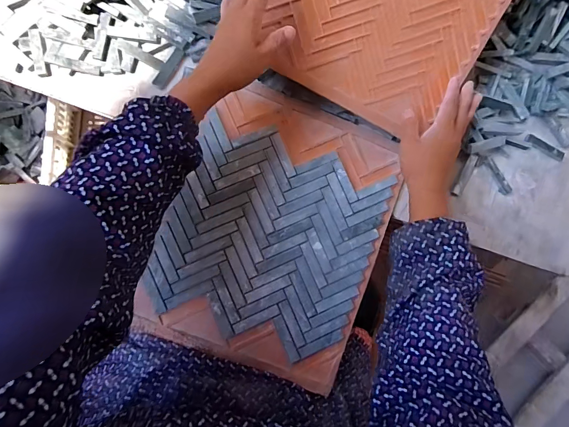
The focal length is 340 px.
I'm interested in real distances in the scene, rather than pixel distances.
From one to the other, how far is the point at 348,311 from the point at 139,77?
17.13 inches

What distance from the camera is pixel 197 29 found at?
475 mm

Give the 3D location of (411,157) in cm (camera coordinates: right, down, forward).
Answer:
(15.5, -6.9, 41.6)

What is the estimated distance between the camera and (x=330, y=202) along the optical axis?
1.560 ft

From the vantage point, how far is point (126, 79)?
47.3cm

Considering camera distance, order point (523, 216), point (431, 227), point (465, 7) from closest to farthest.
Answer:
point (431, 227), point (465, 7), point (523, 216)

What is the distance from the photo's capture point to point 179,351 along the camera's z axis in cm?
43.0

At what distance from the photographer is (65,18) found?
1.470 ft

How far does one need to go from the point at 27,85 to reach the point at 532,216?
73.4 centimetres

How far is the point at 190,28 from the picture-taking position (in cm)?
47.2

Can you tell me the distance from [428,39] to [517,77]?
0.18 metres

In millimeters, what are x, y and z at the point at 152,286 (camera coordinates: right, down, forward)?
(-171, 95, 440)

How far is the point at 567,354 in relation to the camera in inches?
37.19

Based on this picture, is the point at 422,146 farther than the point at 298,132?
No

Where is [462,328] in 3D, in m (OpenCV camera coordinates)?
(0.176, 0.113, 0.336)

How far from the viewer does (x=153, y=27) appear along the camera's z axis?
47.6 cm

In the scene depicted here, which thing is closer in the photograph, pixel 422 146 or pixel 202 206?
pixel 422 146

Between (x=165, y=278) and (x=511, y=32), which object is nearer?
(x=165, y=278)

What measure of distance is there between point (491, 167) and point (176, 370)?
0.52 m

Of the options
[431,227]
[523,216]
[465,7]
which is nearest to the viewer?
[431,227]

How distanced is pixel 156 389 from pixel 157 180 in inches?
9.95

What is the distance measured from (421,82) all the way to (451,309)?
11.53 inches

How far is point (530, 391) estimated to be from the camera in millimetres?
909
